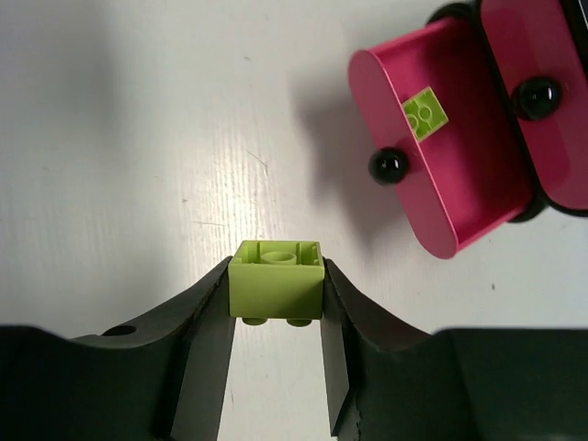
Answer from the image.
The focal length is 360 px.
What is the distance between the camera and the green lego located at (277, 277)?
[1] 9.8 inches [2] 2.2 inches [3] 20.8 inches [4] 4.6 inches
4
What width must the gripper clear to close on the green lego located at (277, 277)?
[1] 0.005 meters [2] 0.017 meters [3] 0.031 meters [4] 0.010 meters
3
